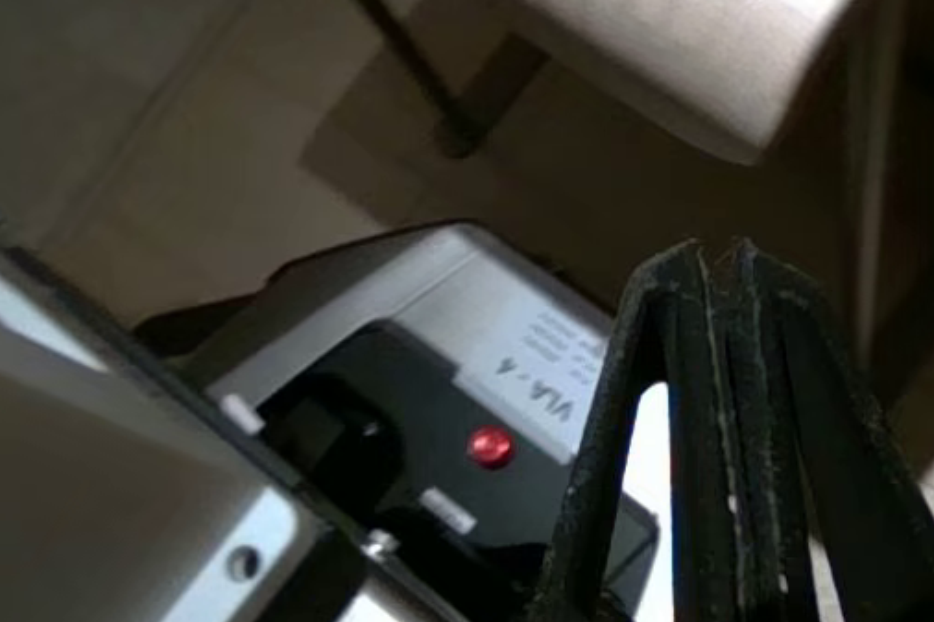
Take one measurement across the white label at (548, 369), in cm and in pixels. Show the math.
True size ≈ 8.6 cm
Endpoints: (511, 420), (581, 325)
Apparent size = √((581 − 511)² + (420 − 325)²) = 118 px
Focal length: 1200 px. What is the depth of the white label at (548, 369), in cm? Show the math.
Distance from the camera = focal length × true size / apparent size = 1200 × 8.6 / 118 = 87.5 cm
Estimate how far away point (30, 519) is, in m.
0.306
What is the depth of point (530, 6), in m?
0.342
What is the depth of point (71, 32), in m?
1.432
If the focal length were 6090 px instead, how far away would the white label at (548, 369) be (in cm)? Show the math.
Distance from the camera = focal length × true size / apparent size = 6090 × 8.6 / 118 = 443.8 cm
